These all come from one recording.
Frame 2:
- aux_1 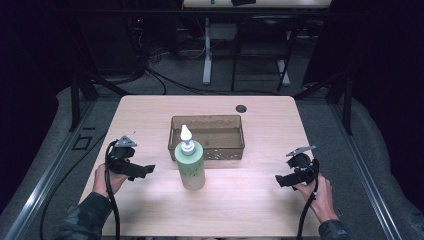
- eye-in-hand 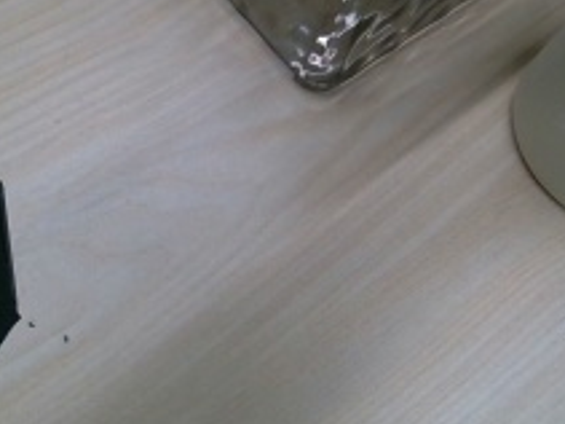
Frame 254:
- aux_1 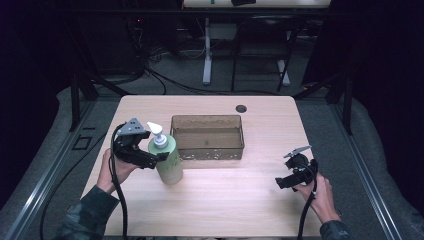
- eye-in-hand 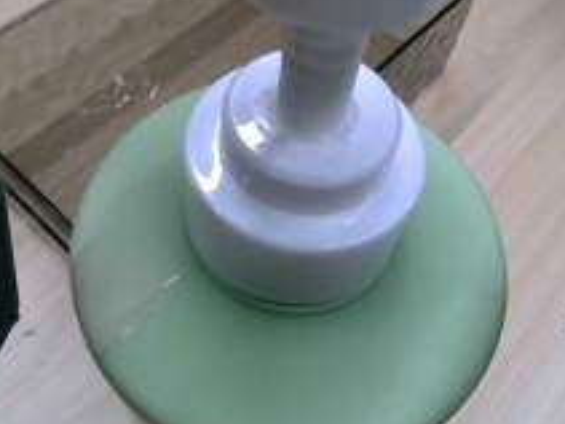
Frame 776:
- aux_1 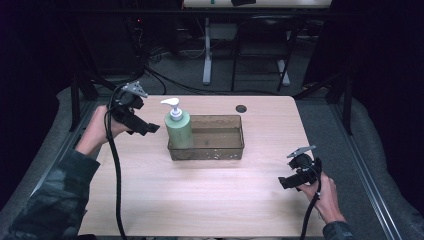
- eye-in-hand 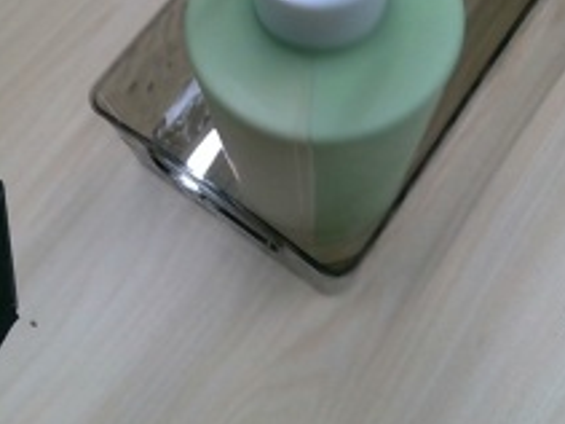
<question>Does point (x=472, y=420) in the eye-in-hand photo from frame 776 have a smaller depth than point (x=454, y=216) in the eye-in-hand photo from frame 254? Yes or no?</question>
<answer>No.</answer>
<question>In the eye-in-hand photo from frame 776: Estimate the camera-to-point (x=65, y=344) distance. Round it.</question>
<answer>33 cm.</answer>
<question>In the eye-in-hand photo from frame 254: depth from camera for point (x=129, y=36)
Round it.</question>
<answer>35 cm.</answer>
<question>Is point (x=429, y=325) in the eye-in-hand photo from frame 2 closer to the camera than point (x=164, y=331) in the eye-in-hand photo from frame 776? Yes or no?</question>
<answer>Yes.</answer>
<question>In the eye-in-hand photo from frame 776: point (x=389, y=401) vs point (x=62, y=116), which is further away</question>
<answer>Point (x=62, y=116).</answer>
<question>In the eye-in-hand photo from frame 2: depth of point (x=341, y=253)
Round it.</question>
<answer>20 cm.</answer>
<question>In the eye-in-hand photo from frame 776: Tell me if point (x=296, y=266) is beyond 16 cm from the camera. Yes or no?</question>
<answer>Yes.</answer>
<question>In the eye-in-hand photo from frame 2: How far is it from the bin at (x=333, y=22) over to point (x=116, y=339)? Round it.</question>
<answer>12 cm.</answer>
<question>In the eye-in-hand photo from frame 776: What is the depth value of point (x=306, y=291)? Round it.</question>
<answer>33 cm.</answer>
